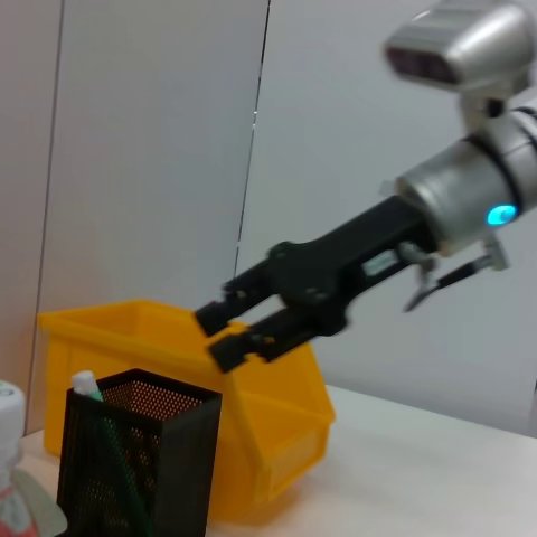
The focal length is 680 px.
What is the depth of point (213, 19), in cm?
77.5
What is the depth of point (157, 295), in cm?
77.2
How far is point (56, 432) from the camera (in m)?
0.561
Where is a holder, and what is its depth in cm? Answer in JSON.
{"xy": [144, 459], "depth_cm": 38.7}
